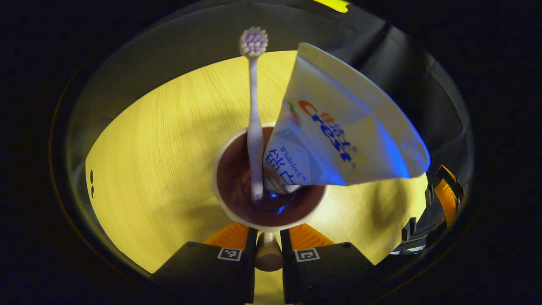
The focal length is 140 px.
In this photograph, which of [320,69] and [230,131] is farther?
[230,131]

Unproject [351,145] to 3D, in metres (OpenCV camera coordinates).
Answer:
(0.029, -0.005, 0.043)

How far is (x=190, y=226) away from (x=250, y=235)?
0.471 ft

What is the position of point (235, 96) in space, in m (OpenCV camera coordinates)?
(-0.068, -0.132, 0.237)

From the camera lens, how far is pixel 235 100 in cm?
23.4

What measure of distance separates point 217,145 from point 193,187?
85mm

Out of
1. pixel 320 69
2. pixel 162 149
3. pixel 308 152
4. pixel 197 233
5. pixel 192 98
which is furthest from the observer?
pixel 192 98

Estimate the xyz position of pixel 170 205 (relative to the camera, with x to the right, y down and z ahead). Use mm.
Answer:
(-165, 93, 164)

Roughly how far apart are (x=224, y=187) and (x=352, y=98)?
9.1 cm

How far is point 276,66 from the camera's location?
0.275m

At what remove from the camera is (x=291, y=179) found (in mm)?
76

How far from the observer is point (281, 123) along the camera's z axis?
0.066m

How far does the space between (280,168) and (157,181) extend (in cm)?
22.9

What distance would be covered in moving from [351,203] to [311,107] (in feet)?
0.696

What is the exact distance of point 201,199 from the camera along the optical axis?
0.572 ft

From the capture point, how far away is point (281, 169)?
3.09 inches

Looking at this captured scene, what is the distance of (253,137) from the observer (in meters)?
0.089

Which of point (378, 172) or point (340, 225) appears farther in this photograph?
point (340, 225)

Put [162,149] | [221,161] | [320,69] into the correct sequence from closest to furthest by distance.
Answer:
[320,69]
[221,161]
[162,149]

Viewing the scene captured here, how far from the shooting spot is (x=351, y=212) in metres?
0.179

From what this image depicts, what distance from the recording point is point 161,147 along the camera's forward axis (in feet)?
0.633

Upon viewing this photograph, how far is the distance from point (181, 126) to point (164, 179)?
0.112 meters

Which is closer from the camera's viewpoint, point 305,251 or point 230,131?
point 305,251
